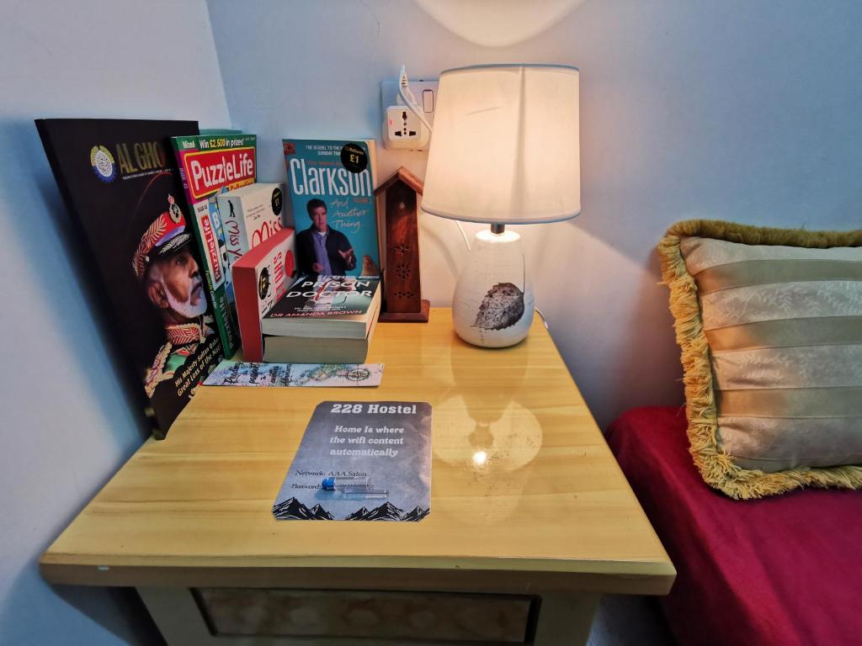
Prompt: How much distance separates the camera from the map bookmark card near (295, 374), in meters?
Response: about 0.548 meters

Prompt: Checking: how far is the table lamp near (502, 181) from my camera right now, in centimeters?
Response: about 47.8 centimeters

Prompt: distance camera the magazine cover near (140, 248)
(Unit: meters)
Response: about 0.446 meters

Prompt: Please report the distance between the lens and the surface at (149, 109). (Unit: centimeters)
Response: about 49.3 centimeters

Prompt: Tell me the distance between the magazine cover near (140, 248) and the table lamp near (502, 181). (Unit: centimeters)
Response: about 34.1 centimeters

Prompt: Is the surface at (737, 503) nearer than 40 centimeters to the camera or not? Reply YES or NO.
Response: NO

